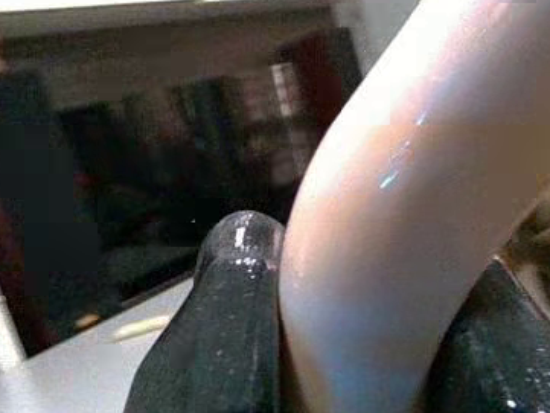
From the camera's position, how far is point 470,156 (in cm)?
5.8

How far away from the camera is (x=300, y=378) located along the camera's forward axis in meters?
0.068

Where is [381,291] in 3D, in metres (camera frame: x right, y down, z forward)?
(0.011, 0.009, 0.062)

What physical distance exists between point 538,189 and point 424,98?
15mm

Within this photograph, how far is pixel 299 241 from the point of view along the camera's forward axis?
2.66 inches

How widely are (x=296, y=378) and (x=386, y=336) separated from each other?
12 millimetres

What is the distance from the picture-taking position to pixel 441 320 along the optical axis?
64 mm

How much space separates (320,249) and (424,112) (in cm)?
1.8

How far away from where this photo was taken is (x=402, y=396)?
67 mm

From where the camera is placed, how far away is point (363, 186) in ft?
0.202

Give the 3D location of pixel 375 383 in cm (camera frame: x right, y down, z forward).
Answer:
(1.1, 1.9, 6.6)

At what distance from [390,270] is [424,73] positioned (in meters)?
0.020

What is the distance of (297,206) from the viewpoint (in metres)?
0.071

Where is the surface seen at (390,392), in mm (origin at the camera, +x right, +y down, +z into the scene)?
(12, 20, 67)

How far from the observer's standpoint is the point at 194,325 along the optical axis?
0.219 feet

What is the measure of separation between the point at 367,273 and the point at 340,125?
0.017 m

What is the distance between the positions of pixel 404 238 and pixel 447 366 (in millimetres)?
16

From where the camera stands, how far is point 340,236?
6.3 centimetres
